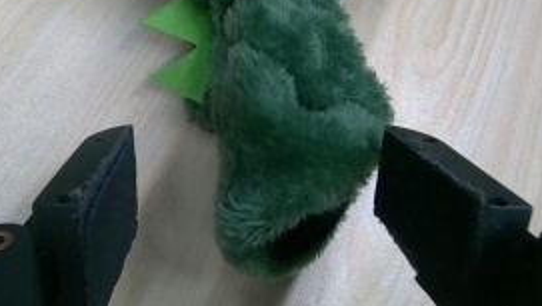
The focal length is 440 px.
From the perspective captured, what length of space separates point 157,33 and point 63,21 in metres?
0.029

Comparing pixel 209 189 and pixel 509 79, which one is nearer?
pixel 209 189

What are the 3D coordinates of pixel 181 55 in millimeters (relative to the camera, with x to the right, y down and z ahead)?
(-29, -31, 135)

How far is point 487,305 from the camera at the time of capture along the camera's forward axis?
0.076m

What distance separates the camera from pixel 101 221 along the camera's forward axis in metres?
0.071

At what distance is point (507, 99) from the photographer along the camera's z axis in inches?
6.67

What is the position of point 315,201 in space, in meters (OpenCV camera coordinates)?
(0.008, 0.010, 0.090)

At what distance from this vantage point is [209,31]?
127mm

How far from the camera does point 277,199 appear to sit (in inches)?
3.32

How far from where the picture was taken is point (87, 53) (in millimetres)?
126

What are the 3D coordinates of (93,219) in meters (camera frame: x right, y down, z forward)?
(-0.029, 0.011, 0.068)

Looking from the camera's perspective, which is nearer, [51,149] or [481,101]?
[51,149]

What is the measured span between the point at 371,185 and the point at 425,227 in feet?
0.183

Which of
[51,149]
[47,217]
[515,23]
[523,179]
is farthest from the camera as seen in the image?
[515,23]

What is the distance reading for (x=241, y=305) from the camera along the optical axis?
0.119 m

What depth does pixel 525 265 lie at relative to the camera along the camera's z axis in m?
0.073

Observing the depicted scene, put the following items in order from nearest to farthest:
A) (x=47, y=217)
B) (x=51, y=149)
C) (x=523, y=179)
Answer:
(x=47, y=217) < (x=51, y=149) < (x=523, y=179)

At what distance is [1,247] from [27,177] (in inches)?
2.31

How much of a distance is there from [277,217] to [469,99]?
0.111 meters

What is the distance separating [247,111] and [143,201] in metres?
0.057

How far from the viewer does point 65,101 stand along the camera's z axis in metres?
0.120

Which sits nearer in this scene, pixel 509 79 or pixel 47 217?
pixel 47 217
